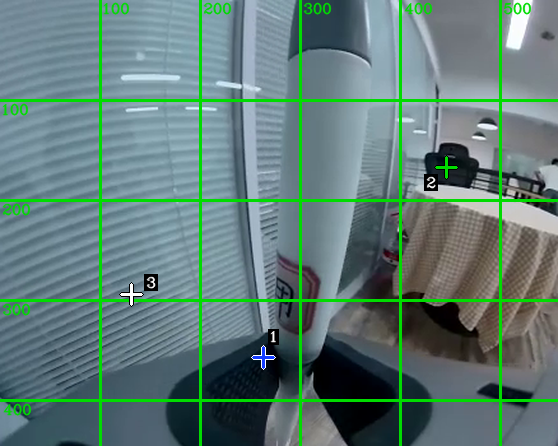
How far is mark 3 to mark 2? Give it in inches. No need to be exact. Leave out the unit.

90

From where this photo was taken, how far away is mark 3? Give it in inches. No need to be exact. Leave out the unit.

14

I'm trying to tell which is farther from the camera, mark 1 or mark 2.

mark 2

